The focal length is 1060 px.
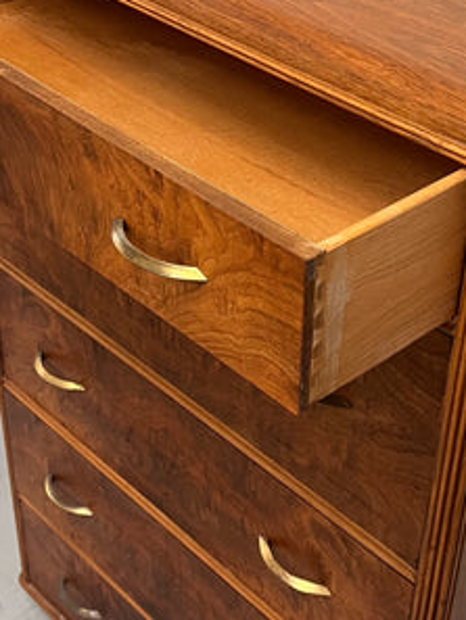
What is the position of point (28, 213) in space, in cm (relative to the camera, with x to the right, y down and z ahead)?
(-15, -7, 80)

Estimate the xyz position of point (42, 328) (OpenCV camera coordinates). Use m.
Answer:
(-0.21, 0.02, 1.16)

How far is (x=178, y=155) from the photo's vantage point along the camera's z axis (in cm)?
82

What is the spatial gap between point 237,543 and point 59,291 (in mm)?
311

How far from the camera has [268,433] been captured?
909 mm

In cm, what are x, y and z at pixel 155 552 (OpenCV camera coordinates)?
(-8, 27, 118)

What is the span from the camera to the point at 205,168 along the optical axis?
800mm

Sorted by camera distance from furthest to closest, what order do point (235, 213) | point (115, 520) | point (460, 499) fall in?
point (115, 520) > point (460, 499) > point (235, 213)

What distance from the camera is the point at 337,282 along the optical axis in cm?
57

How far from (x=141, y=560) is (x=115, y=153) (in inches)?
26.2

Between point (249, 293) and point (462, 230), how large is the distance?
14 centimetres

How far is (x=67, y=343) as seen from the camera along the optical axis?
3.70ft

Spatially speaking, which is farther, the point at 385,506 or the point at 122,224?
the point at 385,506

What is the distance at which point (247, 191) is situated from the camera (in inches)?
30.3

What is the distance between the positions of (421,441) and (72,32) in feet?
1.66

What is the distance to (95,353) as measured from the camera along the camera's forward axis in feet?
3.58

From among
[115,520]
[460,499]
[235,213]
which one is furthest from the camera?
[115,520]

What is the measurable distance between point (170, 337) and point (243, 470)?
139 mm

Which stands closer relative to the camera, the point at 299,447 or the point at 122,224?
the point at 122,224

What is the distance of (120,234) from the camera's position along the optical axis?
0.70 m

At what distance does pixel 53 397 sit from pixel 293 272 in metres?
0.71

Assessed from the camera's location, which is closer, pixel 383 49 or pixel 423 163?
pixel 383 49

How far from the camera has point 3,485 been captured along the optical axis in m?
1.76
